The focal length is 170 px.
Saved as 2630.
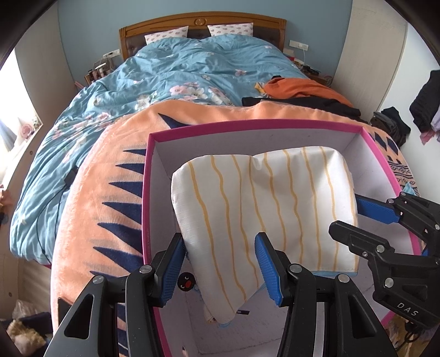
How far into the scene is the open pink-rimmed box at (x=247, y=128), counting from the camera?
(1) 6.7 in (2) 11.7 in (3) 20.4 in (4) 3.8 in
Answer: 1
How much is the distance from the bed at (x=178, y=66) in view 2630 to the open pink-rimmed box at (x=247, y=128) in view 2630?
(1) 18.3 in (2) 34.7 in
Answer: 2
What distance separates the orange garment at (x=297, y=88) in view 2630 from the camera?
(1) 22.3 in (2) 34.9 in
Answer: 1
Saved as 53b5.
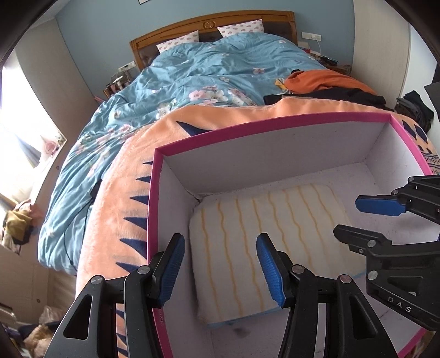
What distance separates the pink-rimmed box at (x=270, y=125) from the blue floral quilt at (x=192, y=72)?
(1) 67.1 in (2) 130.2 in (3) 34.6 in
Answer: 3
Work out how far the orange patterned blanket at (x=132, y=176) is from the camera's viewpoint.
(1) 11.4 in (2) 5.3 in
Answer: 1
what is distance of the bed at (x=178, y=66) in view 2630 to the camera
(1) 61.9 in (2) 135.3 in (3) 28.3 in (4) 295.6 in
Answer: 3
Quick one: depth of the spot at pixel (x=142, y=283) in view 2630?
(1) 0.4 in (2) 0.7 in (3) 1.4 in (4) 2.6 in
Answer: 4
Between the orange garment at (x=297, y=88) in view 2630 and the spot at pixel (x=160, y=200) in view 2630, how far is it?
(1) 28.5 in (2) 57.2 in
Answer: 1
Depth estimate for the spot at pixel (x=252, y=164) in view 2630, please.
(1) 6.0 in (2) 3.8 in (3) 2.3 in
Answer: 1
